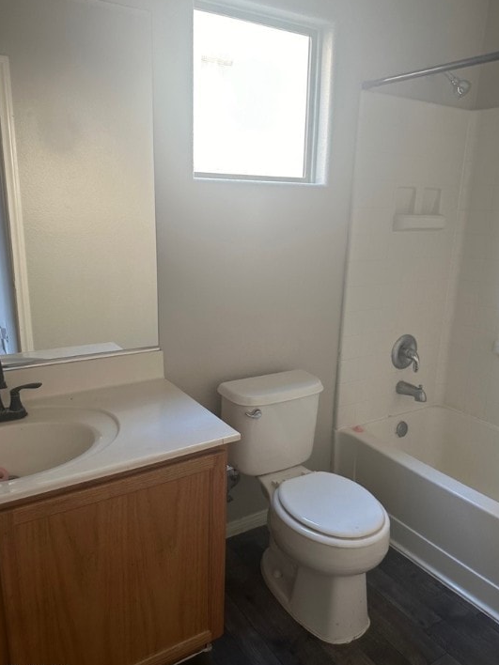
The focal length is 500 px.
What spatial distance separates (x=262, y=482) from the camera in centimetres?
192

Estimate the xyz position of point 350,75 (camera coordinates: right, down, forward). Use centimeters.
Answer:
(40, -103, 199)

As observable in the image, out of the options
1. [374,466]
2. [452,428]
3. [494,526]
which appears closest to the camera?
[494,526]

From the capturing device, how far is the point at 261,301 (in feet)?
6.65

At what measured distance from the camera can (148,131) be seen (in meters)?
1.63

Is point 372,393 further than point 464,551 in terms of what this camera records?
Yes

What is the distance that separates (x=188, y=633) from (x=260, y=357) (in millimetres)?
1025

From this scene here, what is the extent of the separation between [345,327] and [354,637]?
121 cm

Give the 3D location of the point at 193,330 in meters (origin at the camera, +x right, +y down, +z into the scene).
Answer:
(-0.21, -0.01, 1.89)

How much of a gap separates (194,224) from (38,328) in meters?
0.64

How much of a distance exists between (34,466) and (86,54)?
49.0 inches

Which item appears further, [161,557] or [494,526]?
[494,526]

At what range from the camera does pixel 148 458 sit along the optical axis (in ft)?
4.12

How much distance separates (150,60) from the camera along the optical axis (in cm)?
159

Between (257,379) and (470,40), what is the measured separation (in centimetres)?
185

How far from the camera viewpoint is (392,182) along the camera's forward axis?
2228 millimetres

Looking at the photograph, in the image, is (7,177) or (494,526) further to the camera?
(494,526)

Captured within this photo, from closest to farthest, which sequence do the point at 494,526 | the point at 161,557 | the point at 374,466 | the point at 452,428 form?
1. the point at 161,557
2. the point at 494,526
3. the point at 374,466
4. the point at 452,428

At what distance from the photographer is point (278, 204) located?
1953mm

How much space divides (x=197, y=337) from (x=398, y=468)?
40.7 inches

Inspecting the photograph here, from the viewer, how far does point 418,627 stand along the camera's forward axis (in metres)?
1.78

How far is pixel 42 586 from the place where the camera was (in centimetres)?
121

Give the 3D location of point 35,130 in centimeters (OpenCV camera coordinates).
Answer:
(-63, -60, 146)
